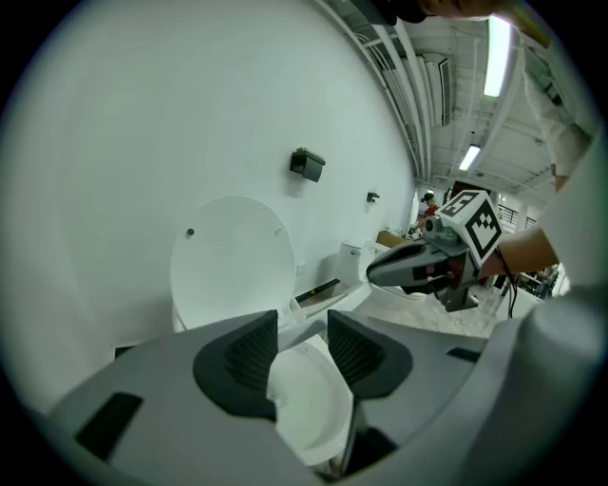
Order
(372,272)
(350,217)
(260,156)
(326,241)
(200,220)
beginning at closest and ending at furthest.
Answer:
(372,272)
(200,220)
(260,156)
(326,241)
(350,217)

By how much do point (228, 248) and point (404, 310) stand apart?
1.130 metres

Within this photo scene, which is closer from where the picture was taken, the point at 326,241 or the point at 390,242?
the point at 326,241

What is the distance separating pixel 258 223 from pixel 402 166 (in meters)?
3.040

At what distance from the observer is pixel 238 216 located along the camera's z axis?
0.363m

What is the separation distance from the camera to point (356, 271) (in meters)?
0.995

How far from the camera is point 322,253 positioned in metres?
1.186

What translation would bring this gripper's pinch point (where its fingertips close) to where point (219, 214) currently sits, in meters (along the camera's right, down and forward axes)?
(-0.216, -0.122, 0.215)

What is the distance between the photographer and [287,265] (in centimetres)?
48.2

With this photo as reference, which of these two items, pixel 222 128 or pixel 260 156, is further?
pixel 260 156

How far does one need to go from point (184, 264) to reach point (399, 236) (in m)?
2.356

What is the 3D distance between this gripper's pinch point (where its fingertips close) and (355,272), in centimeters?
98.3

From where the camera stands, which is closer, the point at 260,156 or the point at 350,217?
the point at 260,156

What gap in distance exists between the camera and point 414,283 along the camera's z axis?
14.8 centimetres

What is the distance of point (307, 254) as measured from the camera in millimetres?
1053

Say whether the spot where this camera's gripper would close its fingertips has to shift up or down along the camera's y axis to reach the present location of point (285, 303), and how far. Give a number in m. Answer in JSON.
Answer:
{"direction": "down", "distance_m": 0.170}

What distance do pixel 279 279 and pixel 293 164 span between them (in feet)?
1.933

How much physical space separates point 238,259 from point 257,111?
25.61 inches

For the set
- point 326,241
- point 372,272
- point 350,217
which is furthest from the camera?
point 350,217

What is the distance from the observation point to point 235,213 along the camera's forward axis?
1.158 feet

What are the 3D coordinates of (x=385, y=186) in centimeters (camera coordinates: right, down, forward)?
(115.6, -78.0, 179.2)

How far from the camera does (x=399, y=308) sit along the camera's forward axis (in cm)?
83.7

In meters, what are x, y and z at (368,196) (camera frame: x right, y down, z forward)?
(0.719, -0.507, 1.472)

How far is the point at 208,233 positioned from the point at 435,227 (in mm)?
451

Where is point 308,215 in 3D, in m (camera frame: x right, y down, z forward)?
(0.032, -0.169, 0.934)

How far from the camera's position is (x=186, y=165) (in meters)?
0.406

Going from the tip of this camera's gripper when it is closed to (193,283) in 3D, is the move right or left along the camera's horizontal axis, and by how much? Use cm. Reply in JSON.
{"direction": "left", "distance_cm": 27.5}
